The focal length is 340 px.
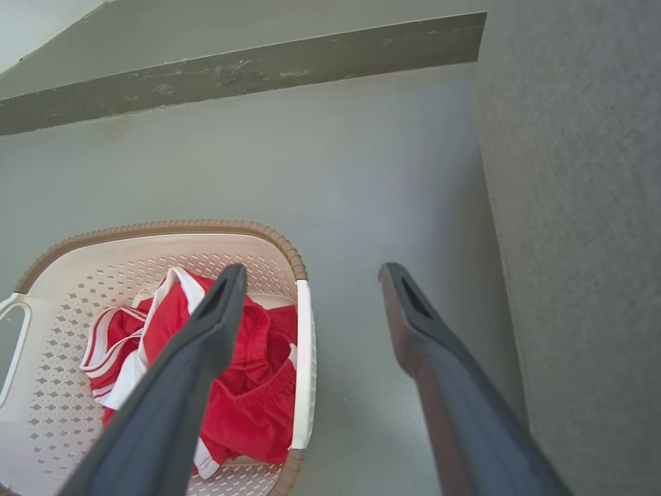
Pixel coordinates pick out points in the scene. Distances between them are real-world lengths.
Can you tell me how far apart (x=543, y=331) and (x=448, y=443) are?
177mm

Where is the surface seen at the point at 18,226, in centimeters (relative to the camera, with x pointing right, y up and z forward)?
(-52.7, 3.7, 51.3)

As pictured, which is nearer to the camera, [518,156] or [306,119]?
[518,156]

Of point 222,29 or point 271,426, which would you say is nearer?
point 271,426

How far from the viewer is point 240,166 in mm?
490

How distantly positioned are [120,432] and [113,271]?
0.343 metres

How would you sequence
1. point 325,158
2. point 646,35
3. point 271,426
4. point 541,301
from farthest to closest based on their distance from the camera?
point 325,158 > point 271,426 > point 541,301 > point 646,35

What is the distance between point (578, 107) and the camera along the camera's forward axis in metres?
0.172

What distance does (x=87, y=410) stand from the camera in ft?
1.109

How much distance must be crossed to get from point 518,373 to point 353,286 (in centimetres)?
17.8

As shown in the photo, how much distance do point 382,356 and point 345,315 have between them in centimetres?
5.7

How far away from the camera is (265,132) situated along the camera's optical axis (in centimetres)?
50.9

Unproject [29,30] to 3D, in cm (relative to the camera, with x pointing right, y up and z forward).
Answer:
(-58.0, 42.2, 57.5)

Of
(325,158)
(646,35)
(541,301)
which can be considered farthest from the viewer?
(325,158)

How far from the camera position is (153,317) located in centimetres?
31.6

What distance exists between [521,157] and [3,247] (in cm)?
72.1

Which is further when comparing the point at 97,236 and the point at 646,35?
the point at 97,236

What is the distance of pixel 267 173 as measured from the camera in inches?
18.79

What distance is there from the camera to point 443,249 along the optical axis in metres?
0.395

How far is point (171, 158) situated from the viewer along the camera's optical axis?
517 mm

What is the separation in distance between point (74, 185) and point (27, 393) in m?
0.374

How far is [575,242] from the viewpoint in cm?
17.4

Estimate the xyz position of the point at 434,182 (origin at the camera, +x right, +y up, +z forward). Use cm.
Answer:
(12.8, 8.2, 43.3)
